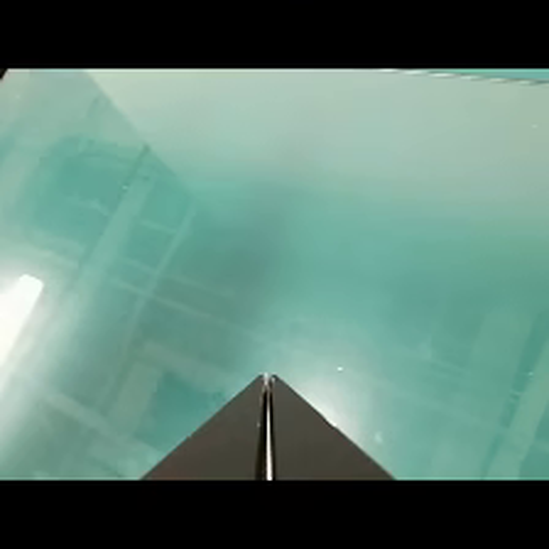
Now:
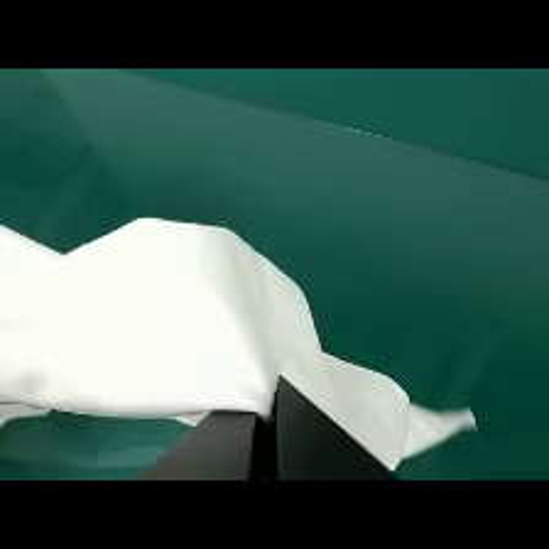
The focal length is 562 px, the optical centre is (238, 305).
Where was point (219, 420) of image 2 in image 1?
on the gripper
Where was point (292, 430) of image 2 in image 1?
on the gripper
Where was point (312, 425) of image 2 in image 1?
on the gripper
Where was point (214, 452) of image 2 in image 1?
on the gripper
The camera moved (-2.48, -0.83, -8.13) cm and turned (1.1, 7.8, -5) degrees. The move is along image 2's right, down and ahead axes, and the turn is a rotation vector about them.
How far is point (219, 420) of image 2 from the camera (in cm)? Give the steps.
Same point in image 1: it moves with the camera, so can't triangulate
Depth by eye ≈ 13.3 cm
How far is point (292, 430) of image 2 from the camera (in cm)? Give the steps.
Same point in image 1: it moves with the camera, so can't triangulate
Depth by eye ≈ 12.7 cm
